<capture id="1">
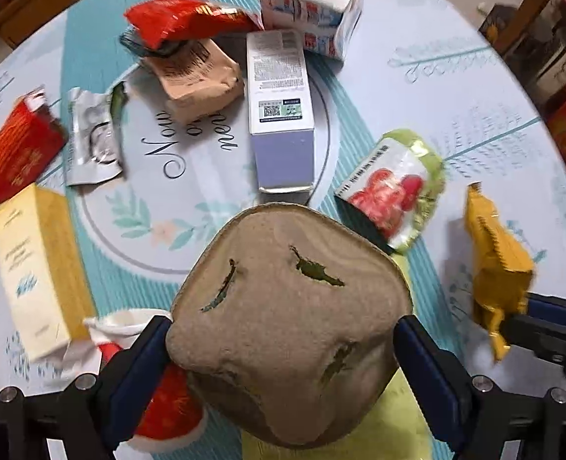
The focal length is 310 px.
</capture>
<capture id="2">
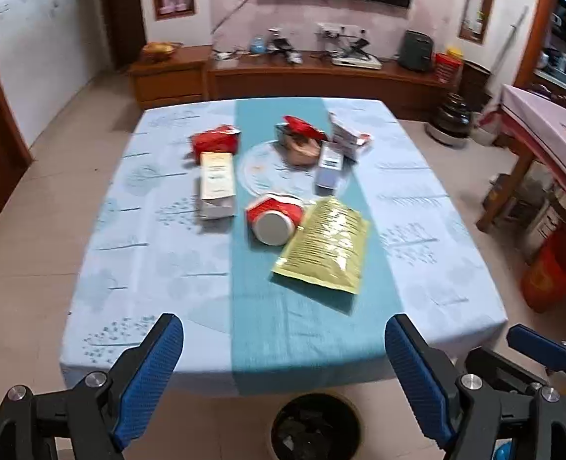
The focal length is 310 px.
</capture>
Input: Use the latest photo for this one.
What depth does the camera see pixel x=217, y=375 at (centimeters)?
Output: 32 cm.
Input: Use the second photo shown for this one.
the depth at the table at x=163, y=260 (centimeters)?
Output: 41 cm.
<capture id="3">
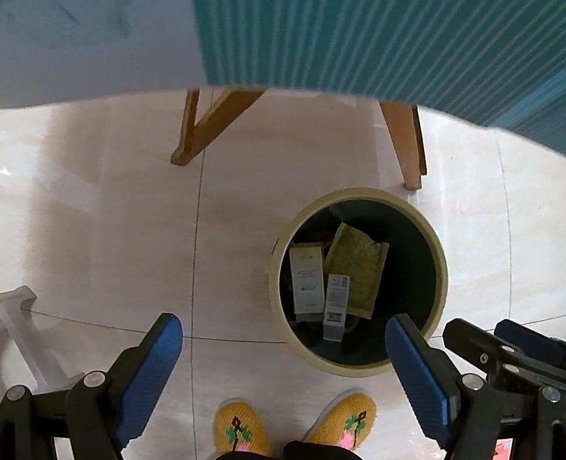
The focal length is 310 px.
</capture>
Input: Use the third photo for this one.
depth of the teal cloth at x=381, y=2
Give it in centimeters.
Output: 5 cm.
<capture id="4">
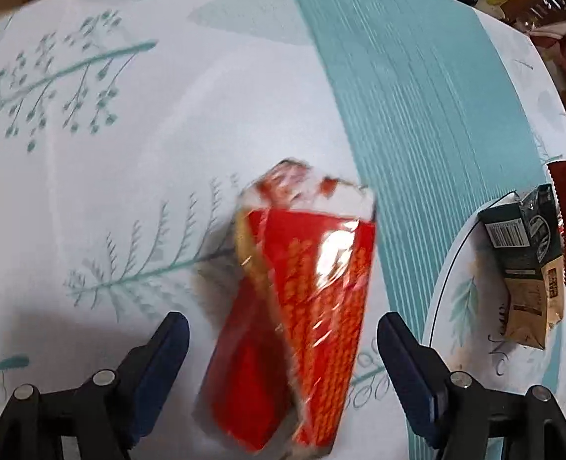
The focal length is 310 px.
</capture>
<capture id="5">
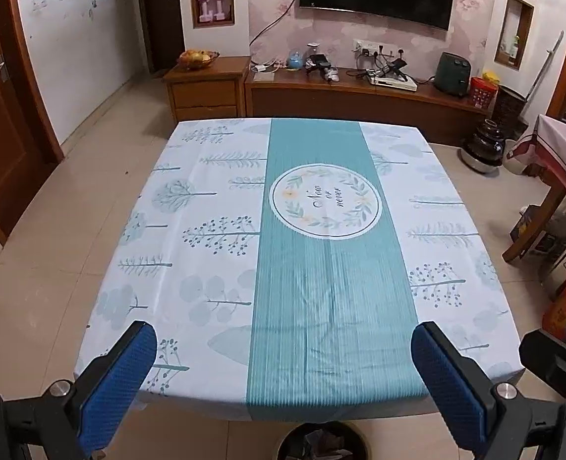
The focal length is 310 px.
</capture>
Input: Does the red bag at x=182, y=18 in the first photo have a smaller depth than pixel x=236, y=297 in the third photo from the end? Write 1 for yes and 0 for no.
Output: 1
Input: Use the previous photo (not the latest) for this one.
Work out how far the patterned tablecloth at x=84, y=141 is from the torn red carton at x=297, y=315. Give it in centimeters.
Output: 12 cm.
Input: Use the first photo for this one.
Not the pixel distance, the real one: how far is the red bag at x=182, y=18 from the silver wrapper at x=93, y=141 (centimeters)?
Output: 11 cm.
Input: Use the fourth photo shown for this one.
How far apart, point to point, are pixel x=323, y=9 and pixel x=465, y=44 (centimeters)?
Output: 14 cm.
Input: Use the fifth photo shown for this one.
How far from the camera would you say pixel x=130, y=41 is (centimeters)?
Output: 257 cm.
